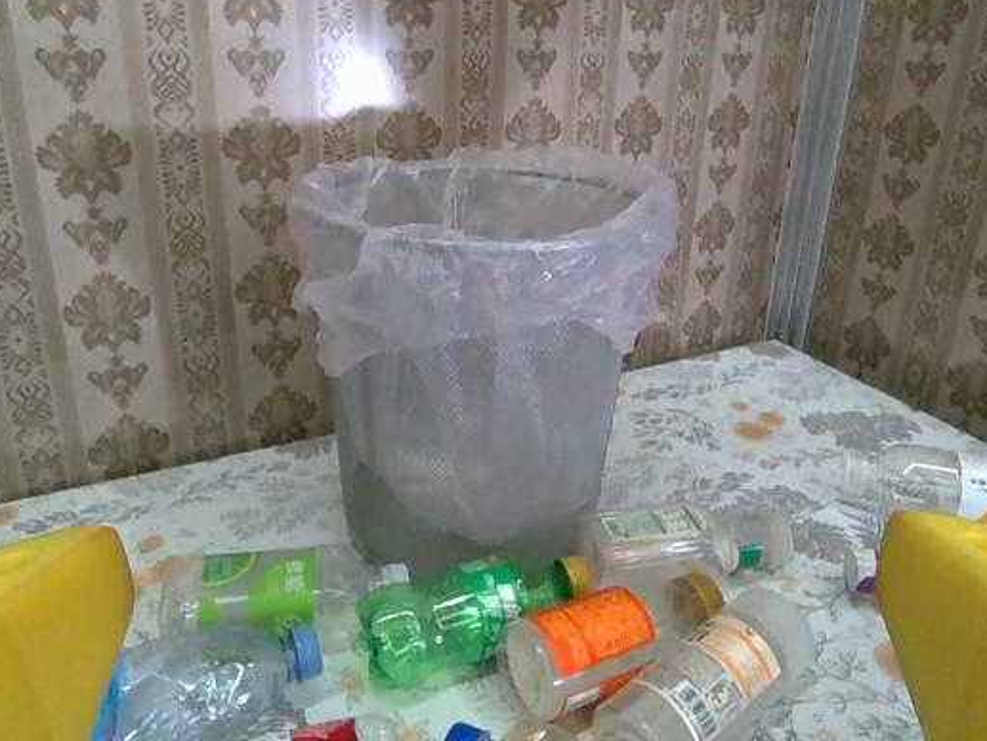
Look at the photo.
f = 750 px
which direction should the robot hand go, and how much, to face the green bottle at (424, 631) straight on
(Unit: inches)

left: 1.6 in, down: 12.8 in

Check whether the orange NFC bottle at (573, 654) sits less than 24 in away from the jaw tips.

yep

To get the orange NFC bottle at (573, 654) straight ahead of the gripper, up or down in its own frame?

down

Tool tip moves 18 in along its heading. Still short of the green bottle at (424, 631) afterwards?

nope

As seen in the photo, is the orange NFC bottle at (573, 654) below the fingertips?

yep

